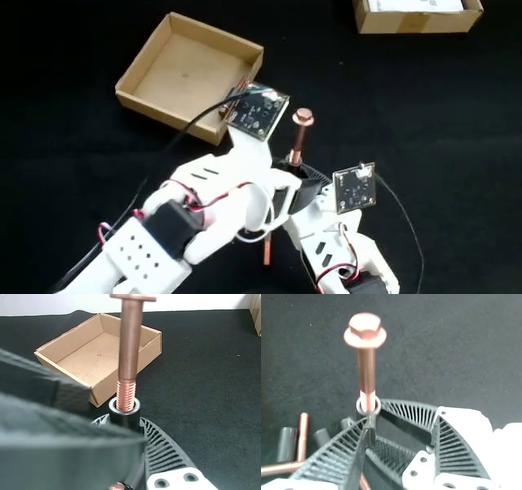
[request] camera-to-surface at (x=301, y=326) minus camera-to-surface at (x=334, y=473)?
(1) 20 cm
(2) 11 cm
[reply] (1)
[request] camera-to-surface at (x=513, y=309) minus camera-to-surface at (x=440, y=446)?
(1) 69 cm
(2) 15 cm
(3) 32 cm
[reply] (3)
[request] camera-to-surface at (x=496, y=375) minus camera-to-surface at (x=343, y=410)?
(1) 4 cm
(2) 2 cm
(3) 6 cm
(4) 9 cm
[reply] (4)
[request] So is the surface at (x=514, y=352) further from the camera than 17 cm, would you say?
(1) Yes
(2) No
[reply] (1)
